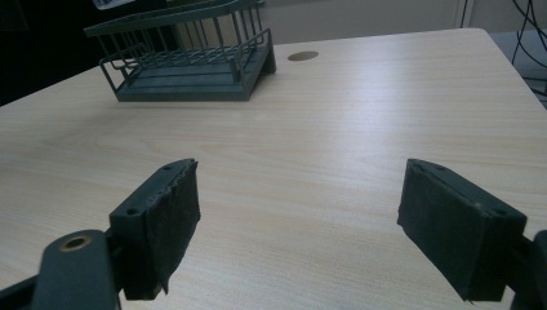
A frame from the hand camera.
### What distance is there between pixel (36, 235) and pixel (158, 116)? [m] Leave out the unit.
0.186

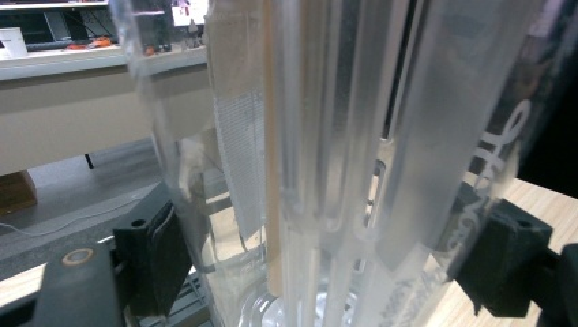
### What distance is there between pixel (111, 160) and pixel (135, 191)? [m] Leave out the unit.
0.508

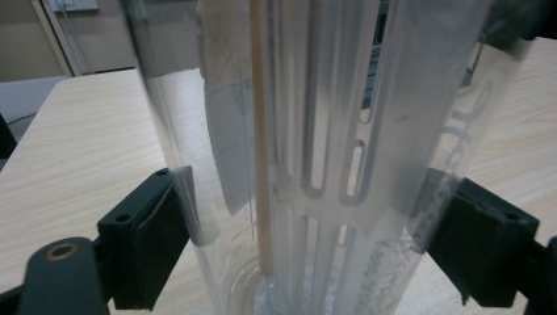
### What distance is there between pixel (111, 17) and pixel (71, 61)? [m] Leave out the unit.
0.284

